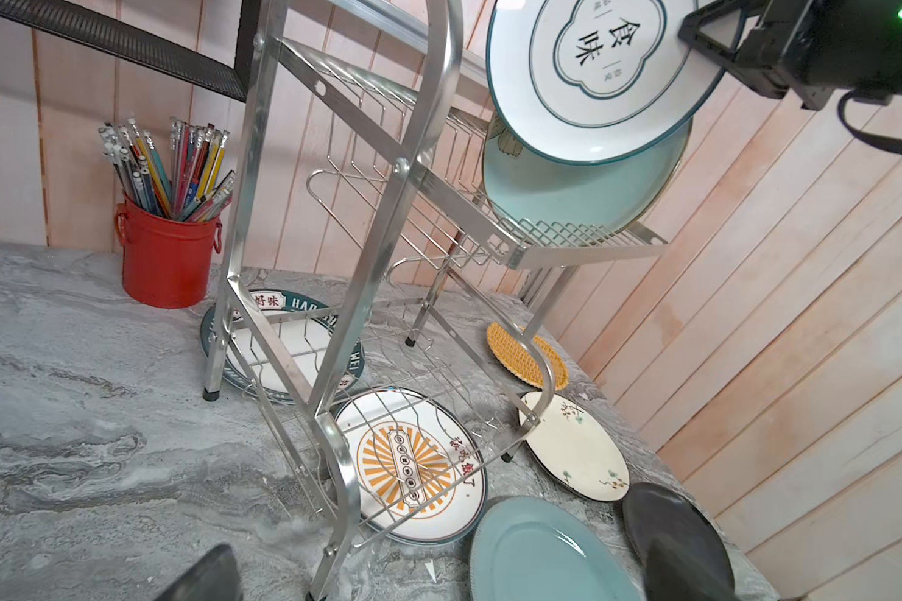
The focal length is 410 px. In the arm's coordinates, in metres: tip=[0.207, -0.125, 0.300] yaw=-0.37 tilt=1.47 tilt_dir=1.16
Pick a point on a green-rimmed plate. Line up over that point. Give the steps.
Green-rimmed plate: pixel (582, 47)
Spot straight below the gripper: below the picture
Gap right in the picture ~ 0.083 m
Gap up in the picture ~ 0.376 m
Picture right, in the arm's axes = (cos(yaw), sin(yaw)) = (cos(-0.37), sin(-0.37)) = (0.932, -0.362)
Picture up, in the arm's axes = (-sin(yaw), cos(yaw)) = (0.362, 0.932)
Move = gap right * picture right + gap up * picture up = 0.083 * (0.932, -0.362) + 0.376 * (0.362, 0.932) = (0.213, 0.320) m
Goal = tip + move = (0.207, -0.125) + (0.213, 0.320) = (0.420, 0.195) m
Distance to move = sqrt(0.213**2 + 0.320**2) = 0.384 m
Lined up before moving (within 0.02 m)? 0.384 >= 0.02, so no
